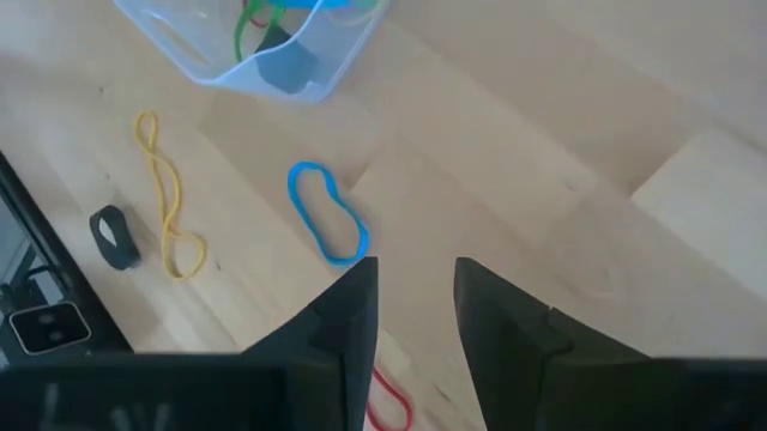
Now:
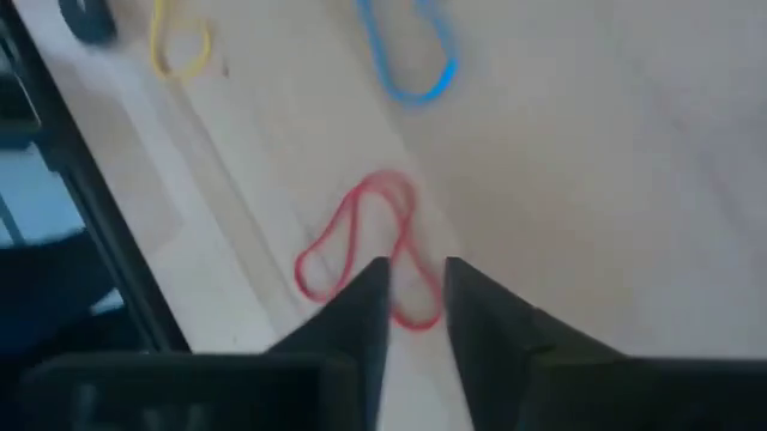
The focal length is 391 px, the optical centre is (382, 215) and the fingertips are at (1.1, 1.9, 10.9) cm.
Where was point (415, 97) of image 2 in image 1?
[345, 259]
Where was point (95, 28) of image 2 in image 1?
[124, 257]
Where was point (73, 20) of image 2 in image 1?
[109, 257]
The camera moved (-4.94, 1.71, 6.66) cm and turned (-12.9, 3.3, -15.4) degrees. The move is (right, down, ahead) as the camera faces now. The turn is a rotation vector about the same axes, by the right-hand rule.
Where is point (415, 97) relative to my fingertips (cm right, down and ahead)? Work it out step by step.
In image 1: (345, 259)
Lens distortion: small
Without the rotation = (345, 259) rotated by (12.9, -3.3, 15.4) degrees = (324, 157)
Shift in x = 324 - 415 = -91 px
Pixels from centre = 324 - 382 = -58 px
Depth = (focal length × move right - pixels from centre × move ahead) / shift = (391 × (-4.94) - (-58) × 6.66) / (-91) = (-1931.54 - (-386.28)) / (-91) = -1545.26 / (-91) = 17.0 cm
Right of the camera = (x - centre x) × depth / focal length = (415 - 382) × 17.0 / 391 = 1.4 cm
Down from the camera = (y - centre y) × depth / focal length = (97 - 215) × 17.0 / 391 = -5.1 cm
Offset = (right, down, depth) - fingertips = (1.4, -5.1, 17.0) - (1.1, 1.9, 10.9) = (0.3, -7.0, 6.1) cm
Would closing now pinch that exact spot? no
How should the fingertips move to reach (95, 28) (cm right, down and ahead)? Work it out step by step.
In image 1: (124, 257)
Lens distortion: small
Without the rotation = (124, 257) rotated by (12.9, -3.3, 15.4) degrees = (94, 92)
Shift in y = 92 - 28 = 64 px
Pixels from centre = 92 - 215 = -123 px
Depth = (focal length × move down - pixels from centre × move ahead) / shift = (391 × 1.71 - (-123) × 6.66) / 64 = (668.61 - (-819.18)) / 64 = 1487.79 / 64 = 23.2 cm
Right of the camera ≈ -17.2 cm
Down from the camera ≈ -11.3 cm
Offset = (right, down, depth) - fingertips = (-17.2, -11.3, 23.2) - (1.1, 1.9, 10.9) = (-18.3, -13.2, 12.3) cm
Would closing now pinch that exact spot? no
